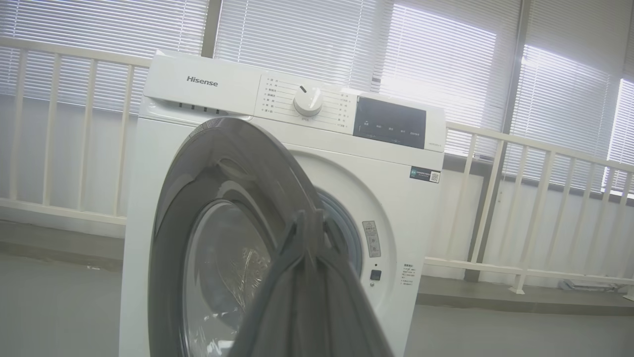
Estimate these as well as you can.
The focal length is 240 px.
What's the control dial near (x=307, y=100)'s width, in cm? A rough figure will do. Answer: roughly 5 centimetres
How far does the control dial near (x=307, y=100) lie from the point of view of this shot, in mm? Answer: roughly 450 millimetres
